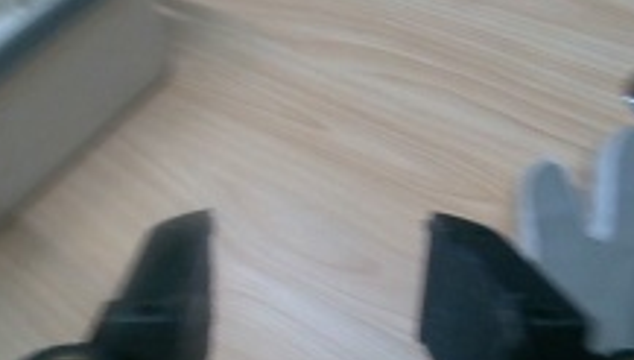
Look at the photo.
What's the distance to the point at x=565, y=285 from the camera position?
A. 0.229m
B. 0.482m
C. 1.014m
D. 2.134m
A.
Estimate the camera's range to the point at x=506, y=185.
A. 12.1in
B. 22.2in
A.
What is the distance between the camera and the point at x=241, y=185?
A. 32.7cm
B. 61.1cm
A.
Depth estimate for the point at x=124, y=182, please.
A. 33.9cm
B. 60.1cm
A.
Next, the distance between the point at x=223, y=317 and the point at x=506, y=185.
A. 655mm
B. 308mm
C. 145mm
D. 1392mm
C.
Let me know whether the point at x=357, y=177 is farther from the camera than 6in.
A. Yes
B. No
A.
